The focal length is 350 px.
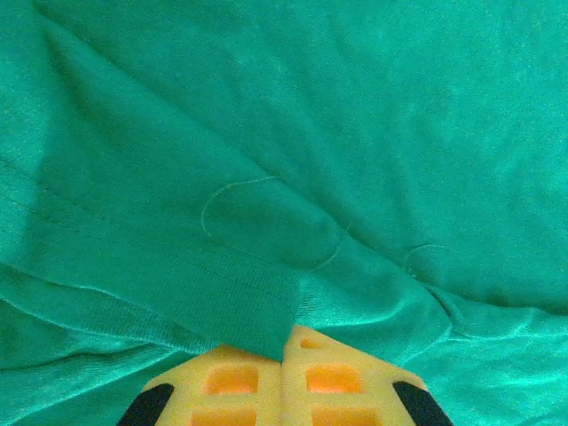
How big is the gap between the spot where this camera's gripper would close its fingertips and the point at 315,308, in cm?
1.7

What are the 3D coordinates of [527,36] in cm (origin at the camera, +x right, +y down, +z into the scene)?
(9.2, -6.5, 12.7)

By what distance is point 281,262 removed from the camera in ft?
0.347

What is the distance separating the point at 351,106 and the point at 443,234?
6.2cm

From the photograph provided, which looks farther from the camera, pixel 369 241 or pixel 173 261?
pixel 369 241

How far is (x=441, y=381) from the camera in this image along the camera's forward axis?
14.1 cm

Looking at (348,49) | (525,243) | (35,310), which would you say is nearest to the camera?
(35,310)

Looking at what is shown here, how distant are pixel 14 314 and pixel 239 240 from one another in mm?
61

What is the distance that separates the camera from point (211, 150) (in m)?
0.098

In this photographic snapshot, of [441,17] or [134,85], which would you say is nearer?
[134,85]

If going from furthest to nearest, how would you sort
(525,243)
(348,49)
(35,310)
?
1. (525,243)
2. (348,49)
3. (35,310)

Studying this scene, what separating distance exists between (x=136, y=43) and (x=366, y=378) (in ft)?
0.322

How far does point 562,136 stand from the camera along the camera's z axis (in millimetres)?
142

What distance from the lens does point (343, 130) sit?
0.113 m

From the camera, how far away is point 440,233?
13.3cm

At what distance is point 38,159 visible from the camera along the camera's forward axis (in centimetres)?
8.7

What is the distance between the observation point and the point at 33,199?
0.087m

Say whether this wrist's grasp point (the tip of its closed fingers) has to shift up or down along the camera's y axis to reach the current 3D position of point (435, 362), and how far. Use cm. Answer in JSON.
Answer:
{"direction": "down", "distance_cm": 2.4}

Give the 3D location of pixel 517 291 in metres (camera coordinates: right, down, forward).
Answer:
(0.104, 0.034, 0.151)

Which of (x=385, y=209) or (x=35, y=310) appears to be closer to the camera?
(x=35, y=310)

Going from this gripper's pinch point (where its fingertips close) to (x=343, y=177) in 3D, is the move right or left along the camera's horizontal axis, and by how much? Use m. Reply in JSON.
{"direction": "right", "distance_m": 0.021}

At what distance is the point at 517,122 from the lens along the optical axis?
13.4 centimetres

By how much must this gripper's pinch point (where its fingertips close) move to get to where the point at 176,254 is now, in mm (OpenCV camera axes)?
(-28, -25, 0)

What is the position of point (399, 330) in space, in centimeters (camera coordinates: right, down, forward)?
(4.1, 4.0, 11.9)

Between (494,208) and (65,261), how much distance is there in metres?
0.151

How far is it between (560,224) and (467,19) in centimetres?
10.0
